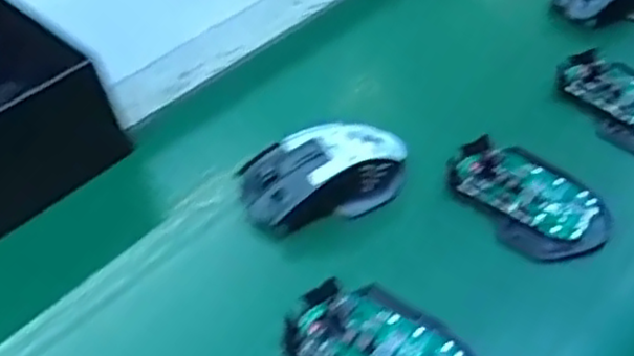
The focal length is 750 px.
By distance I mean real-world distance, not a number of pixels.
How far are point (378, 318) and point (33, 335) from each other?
20.6 centimetres

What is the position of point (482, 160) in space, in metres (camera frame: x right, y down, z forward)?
(0.114, -0.012, 0.503)

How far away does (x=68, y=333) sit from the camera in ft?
1.577

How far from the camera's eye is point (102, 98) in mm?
542

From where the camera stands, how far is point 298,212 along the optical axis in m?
0.497

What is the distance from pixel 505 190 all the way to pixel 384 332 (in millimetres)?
132

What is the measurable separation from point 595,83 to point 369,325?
262mm

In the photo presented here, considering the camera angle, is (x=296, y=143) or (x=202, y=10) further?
(x=202, y=10)

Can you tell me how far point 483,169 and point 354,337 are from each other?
0.479ft

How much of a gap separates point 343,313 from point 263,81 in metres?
0.349

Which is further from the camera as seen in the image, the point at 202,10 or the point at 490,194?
the point at 202,10

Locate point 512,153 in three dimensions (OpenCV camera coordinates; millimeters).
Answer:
(138, -17, 512)

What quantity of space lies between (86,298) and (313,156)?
0.540ft

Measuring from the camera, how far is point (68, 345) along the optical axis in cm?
47.7

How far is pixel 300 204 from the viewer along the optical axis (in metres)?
0.491

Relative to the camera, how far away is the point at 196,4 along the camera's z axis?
2.513 feet

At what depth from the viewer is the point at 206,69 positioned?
624 mm

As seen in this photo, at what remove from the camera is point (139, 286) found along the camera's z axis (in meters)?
0.495

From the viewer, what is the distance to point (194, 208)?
0.528m

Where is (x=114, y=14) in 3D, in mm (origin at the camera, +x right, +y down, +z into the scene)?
(-203, -169, 807)
